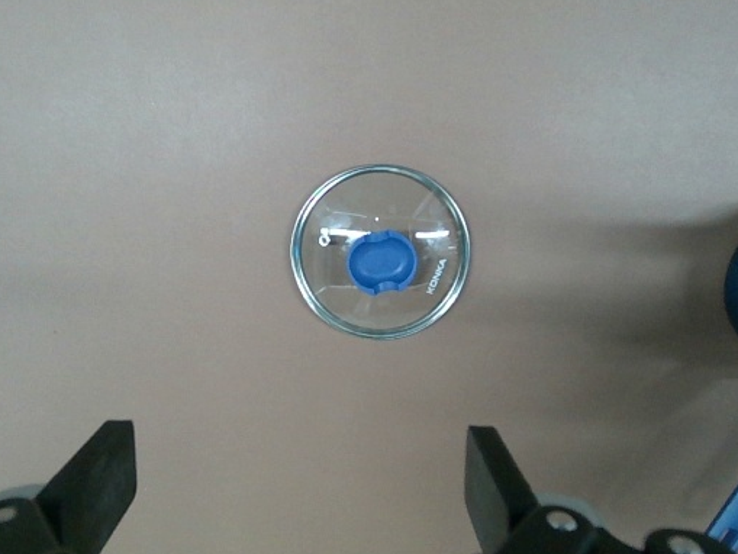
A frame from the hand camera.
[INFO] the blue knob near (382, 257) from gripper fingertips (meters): 0.34
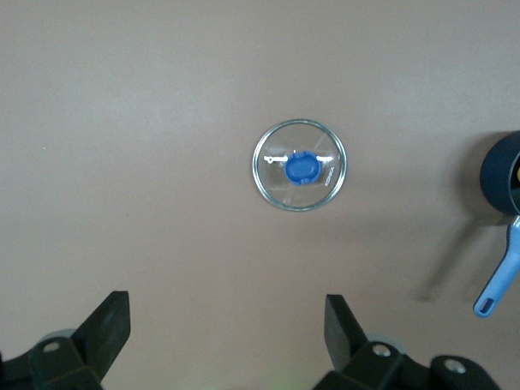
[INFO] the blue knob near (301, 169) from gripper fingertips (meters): 0.43
